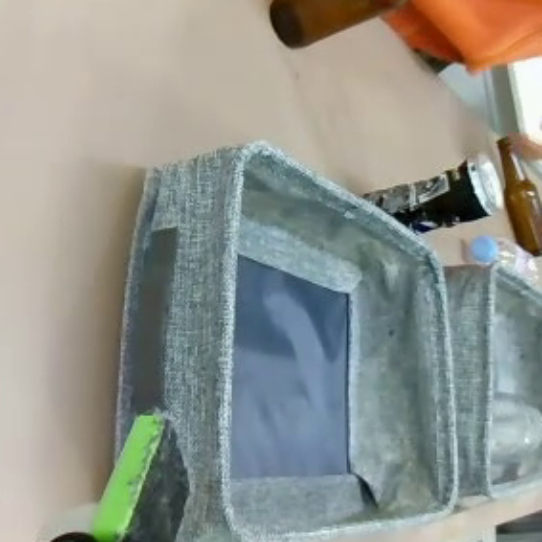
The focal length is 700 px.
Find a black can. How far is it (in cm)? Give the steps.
Pixel: (466, 194)
Opposite edges: (429, 178), (445, 227)
Span in the image = √((445 - 429)² + (227 - 178)²) = 52 px
Real span ≈ 4.6 cm
Distance from the camera = focal length · real span / span in the image = 700 · 4.6 / 52 = 61.9 cm
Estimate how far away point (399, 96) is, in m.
0.800
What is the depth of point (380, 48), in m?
0.792
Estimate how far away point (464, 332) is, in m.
0.597
